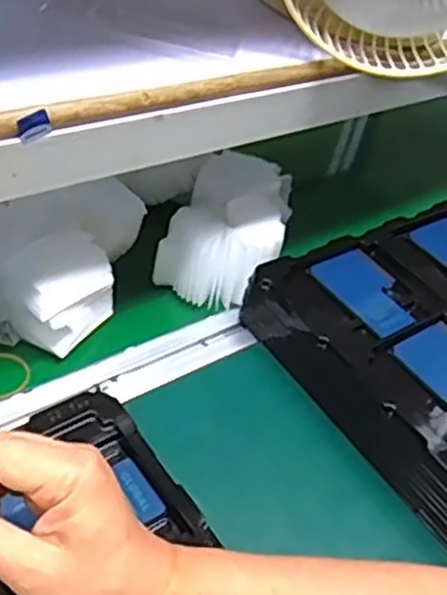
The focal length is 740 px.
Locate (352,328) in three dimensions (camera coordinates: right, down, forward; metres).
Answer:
(0.101, 0.024, 0.580)

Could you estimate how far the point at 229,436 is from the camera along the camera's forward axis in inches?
21.18

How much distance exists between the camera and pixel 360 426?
0.546 m

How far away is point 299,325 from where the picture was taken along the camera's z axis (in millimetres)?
567

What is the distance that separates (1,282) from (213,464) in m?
0.203

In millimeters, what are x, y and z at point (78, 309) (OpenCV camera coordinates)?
(-107, 8, 551)

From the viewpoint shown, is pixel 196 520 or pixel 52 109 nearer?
pixel 52 109

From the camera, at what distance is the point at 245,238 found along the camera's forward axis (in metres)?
0.610

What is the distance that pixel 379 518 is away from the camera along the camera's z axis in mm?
520

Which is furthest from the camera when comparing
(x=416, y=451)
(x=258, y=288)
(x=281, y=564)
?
(x=258, y=288)

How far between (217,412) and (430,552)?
0.171 meters

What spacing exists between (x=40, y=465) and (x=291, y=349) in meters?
0.276

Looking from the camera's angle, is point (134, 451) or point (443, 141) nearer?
point (134, 451)

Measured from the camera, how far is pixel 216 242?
60.8 cm

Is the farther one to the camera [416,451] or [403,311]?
[403,311]

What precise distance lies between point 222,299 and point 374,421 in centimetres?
16.5

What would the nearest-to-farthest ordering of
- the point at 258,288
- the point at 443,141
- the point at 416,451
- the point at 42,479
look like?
the point at 42,479 → the point at 416,451 → the point at 258,288 → the point at 443,141

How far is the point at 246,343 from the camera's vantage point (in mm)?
618

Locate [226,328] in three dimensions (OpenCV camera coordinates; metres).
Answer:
(0.003, 0.025, 0.624)

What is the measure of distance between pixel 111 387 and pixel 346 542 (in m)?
0.201

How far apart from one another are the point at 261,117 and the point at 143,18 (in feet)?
0.348

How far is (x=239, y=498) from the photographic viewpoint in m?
0.518

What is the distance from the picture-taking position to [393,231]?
2.242ft
